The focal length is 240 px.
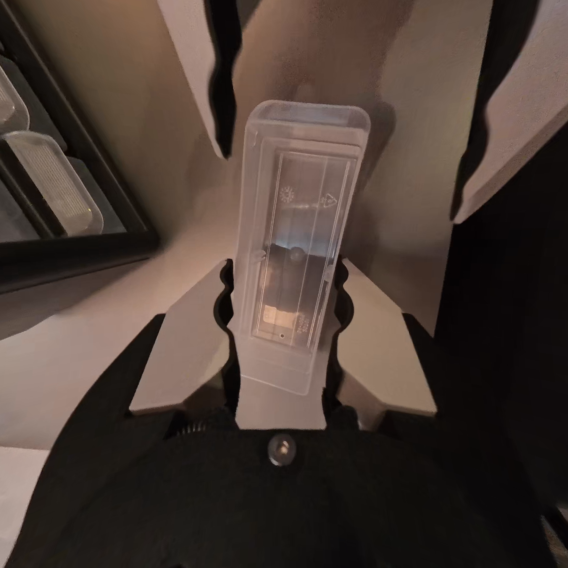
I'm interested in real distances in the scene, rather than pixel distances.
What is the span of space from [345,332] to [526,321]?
0.14 m

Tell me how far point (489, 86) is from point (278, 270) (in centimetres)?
12.7

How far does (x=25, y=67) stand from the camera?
0.14 metres

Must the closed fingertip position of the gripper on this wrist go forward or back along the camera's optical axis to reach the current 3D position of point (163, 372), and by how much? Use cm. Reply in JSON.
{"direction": "back", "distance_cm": 8.3}

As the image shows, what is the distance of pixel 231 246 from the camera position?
0.17 m

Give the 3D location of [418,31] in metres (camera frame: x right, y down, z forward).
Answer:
(0.068, -0.127, 0.120)

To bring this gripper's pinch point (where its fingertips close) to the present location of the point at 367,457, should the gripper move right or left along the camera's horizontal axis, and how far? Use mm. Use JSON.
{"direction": "right", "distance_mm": 17}

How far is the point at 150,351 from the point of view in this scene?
0.247 feet

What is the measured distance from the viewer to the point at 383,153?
13.8 centimetres

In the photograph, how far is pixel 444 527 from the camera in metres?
0.04

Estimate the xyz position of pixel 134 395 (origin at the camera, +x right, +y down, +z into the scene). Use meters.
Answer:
(-0.040, 0.030, 0.063)

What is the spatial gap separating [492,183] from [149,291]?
0.706 ft

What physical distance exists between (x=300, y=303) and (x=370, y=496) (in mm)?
129

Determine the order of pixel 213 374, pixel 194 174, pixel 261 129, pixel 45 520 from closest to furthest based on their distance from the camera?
pixel 45 520
pixel 213 374
pixel 261 129
pixel 194 174

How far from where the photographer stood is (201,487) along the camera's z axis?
0.144 ft

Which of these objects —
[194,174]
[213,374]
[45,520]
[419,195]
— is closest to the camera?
[45,520]

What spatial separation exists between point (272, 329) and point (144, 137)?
159 mm

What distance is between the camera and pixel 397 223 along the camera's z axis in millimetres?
147

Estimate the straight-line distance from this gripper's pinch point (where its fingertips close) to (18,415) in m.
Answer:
0.37

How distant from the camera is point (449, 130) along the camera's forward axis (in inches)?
5.08

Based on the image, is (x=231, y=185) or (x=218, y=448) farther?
(x=231, y=185)

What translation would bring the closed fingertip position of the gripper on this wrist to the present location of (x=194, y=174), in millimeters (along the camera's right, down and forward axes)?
(-61, -59, 9)

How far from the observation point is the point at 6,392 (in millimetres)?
266

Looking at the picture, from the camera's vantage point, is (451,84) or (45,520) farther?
(451,84)

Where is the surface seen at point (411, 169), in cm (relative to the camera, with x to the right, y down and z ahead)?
(7.3, -6.6, 13.7)

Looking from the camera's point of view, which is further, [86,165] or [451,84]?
[86,165]

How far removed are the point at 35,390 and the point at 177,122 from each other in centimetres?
31.2
